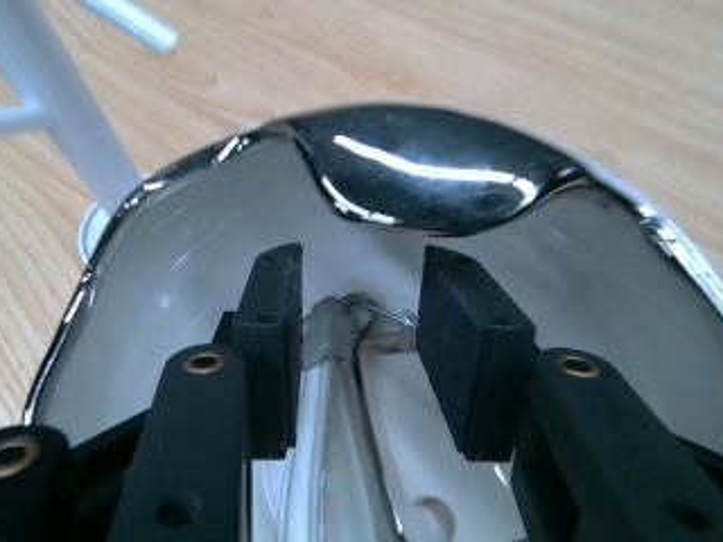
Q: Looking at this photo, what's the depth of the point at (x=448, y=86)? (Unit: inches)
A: 10.2in.
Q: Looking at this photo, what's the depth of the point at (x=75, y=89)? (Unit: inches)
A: 5.6in.
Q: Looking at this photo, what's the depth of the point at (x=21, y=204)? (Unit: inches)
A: 9.2in.
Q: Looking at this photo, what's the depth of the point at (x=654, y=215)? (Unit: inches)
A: 3.3in.
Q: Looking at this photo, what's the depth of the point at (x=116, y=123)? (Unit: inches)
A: 10.2in.
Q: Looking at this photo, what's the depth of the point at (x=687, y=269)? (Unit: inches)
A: 3.2in.
